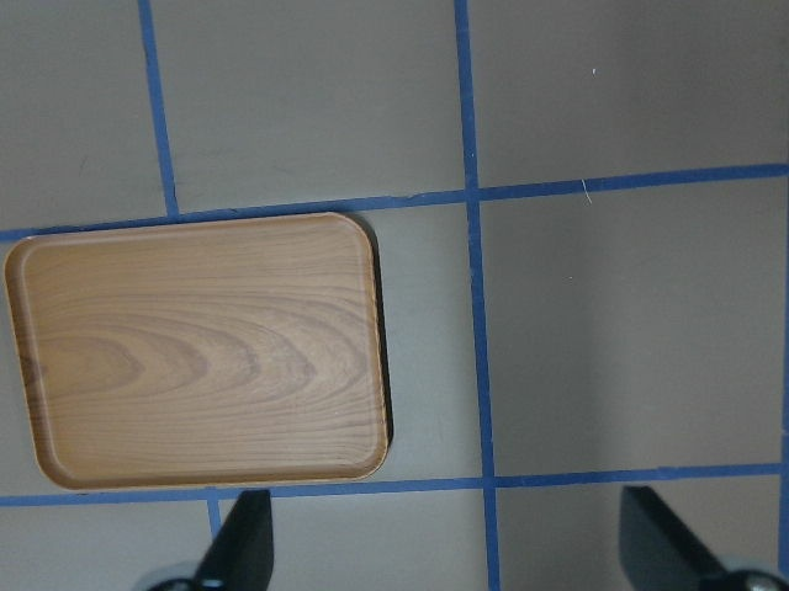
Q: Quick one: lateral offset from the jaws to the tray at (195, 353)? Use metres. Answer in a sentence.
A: In the left-right direction, the tray at (195, 353) is displaced from the claw by 0.184 m left.
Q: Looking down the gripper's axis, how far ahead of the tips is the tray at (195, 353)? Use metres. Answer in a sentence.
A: Projected onto the approach axis, the distance from the fingertips to the tray at (195, 353) comes to 0.322 m.
